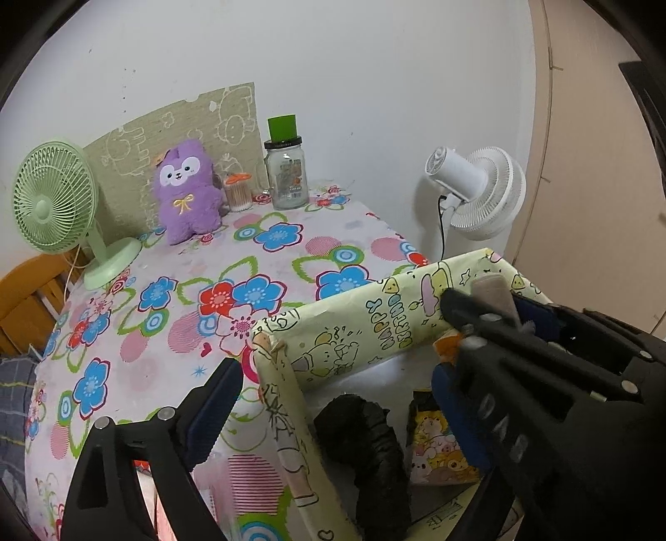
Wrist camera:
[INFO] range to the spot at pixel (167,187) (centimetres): 39.1
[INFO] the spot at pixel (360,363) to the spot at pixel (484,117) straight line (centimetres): 93.4
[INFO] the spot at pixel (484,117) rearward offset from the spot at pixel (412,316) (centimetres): 44.2
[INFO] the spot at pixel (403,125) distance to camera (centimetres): 58.5
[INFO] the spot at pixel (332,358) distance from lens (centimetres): 17.6
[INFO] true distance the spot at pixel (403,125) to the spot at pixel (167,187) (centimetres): 60.8
